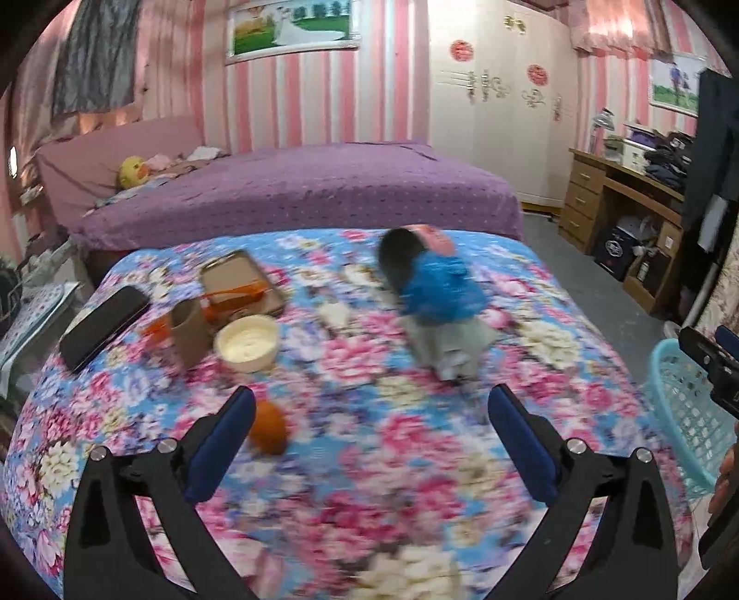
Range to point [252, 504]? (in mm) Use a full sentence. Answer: Measured from the camera, point [252, 504] is 133 millimetres away.
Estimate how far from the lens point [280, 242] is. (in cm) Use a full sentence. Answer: From the lens, point [280, 242] is about 39.2 centimetres away.
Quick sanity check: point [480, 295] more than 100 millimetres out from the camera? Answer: Yep
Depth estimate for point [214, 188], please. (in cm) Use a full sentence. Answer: In this image, the depth of point [214, 188] is roughly 92.9 centimetres.
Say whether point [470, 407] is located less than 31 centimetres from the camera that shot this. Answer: Yep
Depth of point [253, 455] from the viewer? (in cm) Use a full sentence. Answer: Point [253, 455] sits 16.2 centimetres from the camera.
